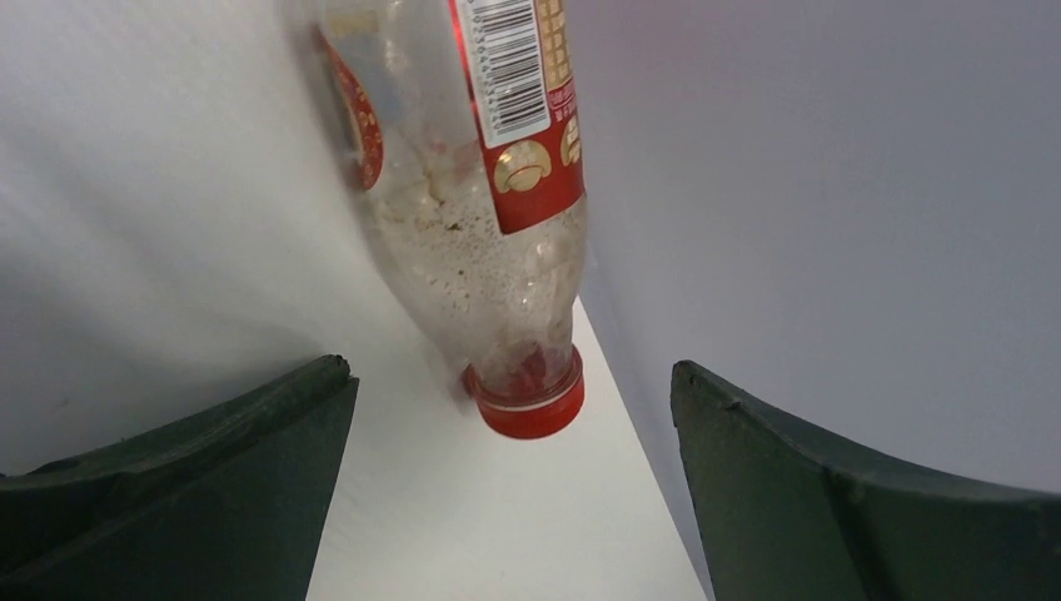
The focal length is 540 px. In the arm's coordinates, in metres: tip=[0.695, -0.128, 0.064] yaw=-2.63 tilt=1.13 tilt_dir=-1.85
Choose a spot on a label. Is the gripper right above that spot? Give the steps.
Label: at (509, 30)
Going straight down, the gripper lands at: (405, 346)
Gap right in the picture ~ -0.019 m, ignoring height (the point only appears right of the landing spot because of the viewpoint)
Gap up in the picture ~ 0.080 m
Picture right, in the arm's axes = (cos(yaw), sin(yaw)) = (cos(-2.63), sin(-2.63)) = (-0.872, -0.490)
Picture up, in the arm's axes = (-sin(yaw), cos(yaw)) = (0.490, -0.872)
Move = gap right * picture right + gap up * picture up = -0.019 * (-0.872, -0.490) + 0.080 * (0.490, -0.872) = (0.056, -0.060) m
Goal = tip + move = (0.695, -0.128) + (0.056, -0.060) = (0.751, -0.188) m
Distance to move = sqrt(0.056**2 + (-0.060)**2) = 0.082 m
Lined up (within 0.02 m)? 0.082 >= 0.02, so no
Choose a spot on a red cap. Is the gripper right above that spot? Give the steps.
Red cap: at (536, 420)
Going straight down, the gripper lands at: (405, 346)
Gap right in the picture ~ 0.026 m
Gap up in the picture ~ -0.025 m
Picture right, in the arm's axes = (cos(yaw), sin(yaw)) = (cos(-2.63), sin(-2.63)) = (-0.872, -0.490)
Picture up, in the arm's axes = (-sin(yaw), cos(yaw)) = (0.490, -0.872)
Move = gap right * picture right + gap up * picture up = 0.026 * (-0.872, -0.490) + (-0.025) * (0.490, -0.872) = (-0.035, 0.009) m
Goal = tip + move = (0.695, -0.128) + (-0.035, 0.009) = (0.660, -0.119) m
Distance to move = sqrt((-0.035)**2 + 0.009**2) = 0.036 m
Lined up (within 0.02 m)? 0.036 >= 0.02, so no
